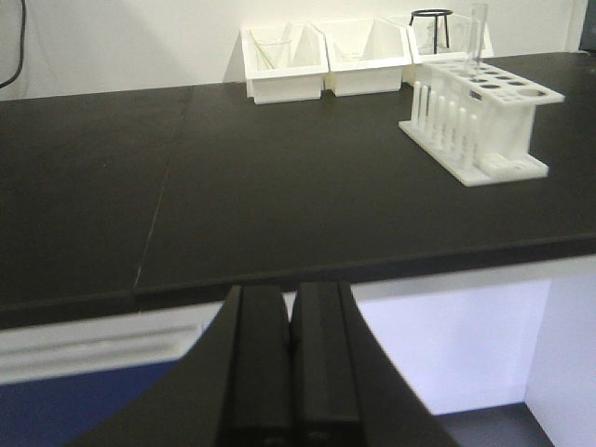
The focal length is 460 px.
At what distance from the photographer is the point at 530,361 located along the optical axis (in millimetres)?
1070

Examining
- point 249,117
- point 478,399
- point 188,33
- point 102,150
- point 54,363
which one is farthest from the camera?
point 478,399

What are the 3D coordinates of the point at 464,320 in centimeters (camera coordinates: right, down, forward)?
(37.4, 24.8, 98.3)

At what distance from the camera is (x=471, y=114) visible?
1.836 ft

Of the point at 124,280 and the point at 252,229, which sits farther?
the point at 252,229

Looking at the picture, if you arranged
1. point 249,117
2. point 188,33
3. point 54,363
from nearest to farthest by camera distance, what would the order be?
point 54,363
point 249,117
point 188,33

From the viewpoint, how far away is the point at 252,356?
92 millimetres

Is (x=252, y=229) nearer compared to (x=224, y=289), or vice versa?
(x=224, y=289)

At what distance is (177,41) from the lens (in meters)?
1.026

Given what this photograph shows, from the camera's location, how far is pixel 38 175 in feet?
2.135

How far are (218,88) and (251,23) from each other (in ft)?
0.539

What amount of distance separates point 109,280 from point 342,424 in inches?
15.51

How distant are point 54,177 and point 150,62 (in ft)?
1.604

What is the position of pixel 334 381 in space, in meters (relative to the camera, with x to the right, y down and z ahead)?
(0.008, 0.031, 0.081)

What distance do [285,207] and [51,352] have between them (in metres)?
0.277

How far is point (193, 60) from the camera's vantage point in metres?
1.049

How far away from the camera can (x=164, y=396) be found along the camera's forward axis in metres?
0.076

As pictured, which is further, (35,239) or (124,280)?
(35,239)

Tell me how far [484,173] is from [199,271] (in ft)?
1.142

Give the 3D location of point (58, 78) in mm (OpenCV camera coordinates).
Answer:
(-512, -281, 1033)

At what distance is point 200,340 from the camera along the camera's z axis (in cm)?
9.5

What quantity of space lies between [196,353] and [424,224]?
0.414m

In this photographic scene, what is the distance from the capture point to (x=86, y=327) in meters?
0.423
